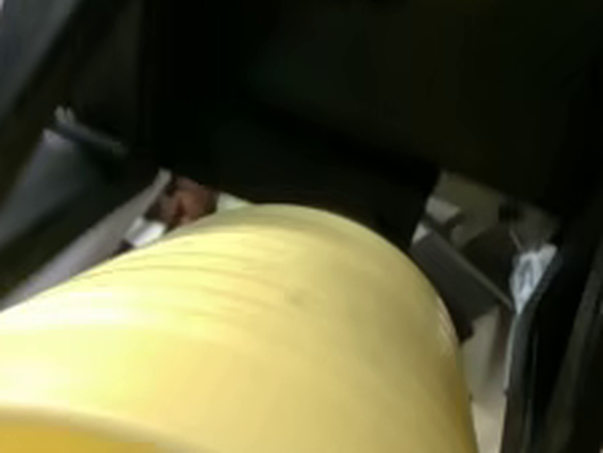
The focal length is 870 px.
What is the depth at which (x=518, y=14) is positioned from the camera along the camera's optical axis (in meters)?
0.133

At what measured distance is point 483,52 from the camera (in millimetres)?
139

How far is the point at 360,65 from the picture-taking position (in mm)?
150

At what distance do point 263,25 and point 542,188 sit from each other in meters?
0.056

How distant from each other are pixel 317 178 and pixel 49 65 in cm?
5.8

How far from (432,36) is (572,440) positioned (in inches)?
2.82

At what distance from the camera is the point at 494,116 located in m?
0.144

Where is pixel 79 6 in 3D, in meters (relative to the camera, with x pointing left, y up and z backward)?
(0.027, 0.028, -0.118)

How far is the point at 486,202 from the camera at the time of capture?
15.8 centimetres

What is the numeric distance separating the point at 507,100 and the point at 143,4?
5.9 cm

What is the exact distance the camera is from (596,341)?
103 millimetres

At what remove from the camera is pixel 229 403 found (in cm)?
6.6

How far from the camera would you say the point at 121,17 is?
13.8cm

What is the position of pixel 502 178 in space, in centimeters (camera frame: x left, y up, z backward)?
(-3.6, 0.9, -15.0)

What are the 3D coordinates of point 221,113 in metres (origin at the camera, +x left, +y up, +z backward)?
(0.013, 0.020, -0.164)

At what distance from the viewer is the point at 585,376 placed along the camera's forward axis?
0.336ft
